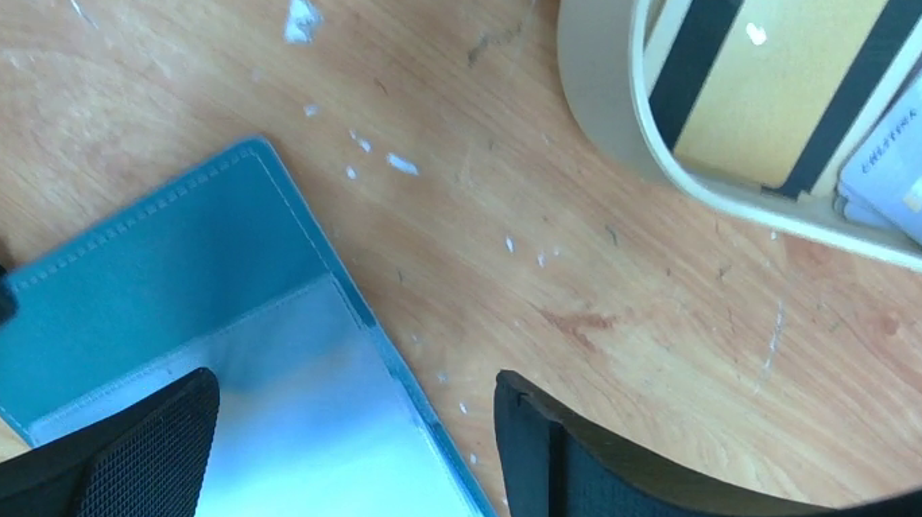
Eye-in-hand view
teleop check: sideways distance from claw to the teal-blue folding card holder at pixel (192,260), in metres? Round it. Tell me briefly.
0.04 metres left or so.
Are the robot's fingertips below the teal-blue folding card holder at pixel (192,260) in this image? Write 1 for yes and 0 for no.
1.
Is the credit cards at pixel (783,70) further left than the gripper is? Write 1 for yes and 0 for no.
0
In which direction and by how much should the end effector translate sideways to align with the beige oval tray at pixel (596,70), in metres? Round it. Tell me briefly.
0.05 metres right, more or less.
